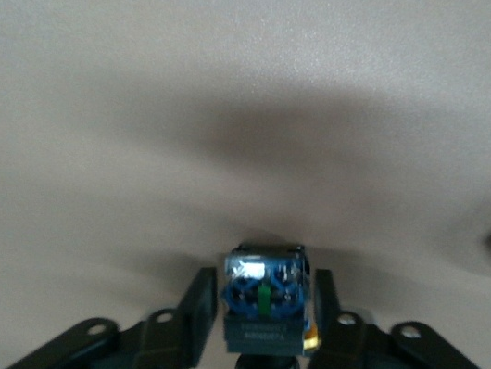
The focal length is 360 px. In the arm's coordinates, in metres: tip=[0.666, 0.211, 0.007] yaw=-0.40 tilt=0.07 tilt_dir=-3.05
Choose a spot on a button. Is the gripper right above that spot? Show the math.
Button: pixel (265, 291)
Where the gripper would land: (266, 289)
Offset right in the picture ≈ 0.002 m
Offset up in the picture ≈ 0.008 m
Picture right, in the arm's axes = (cos(yaw), sin(yaw)) = (cos(-0.40), sin(-0.40)) = (0.921, -0.389)
Picture up, in the arm's axes = (-sin(yaw), cos(yaw)) = (0.389, 0.921)
Move = offset right * picture right + offset up * picture up = 0.002 * (0.921, -0.389) + 0.008 * (0.389, 0.921) = (0.005, 0.007) m
Goal = tip + move = (0.666, 0.211) + (0.005, 0.007) = (0.671, 0.218) m
Length of the move = sqrt(0.005^2 + 0.007^2) = 0.009 m
Lined up (within 0.02 m)? 0.009 < 0.02, so yes
